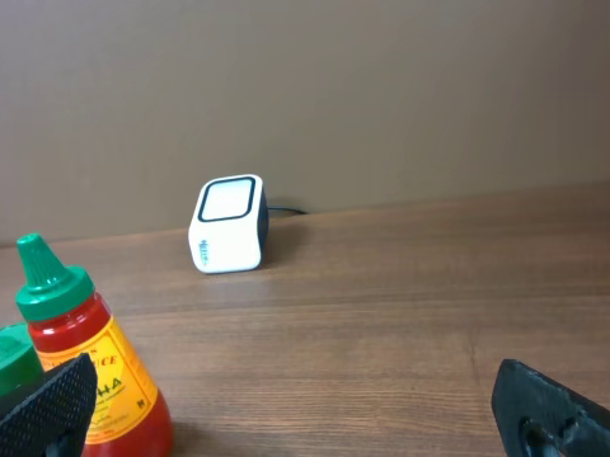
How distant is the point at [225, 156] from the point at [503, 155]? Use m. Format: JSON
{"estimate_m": 0.394}
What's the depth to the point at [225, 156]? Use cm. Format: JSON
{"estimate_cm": 61.5}
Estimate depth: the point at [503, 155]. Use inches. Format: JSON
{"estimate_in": 22.3}
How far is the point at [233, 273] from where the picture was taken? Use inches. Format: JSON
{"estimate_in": 20.4}
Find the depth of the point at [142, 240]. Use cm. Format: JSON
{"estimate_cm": 66.2}
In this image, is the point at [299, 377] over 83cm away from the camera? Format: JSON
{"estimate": false}
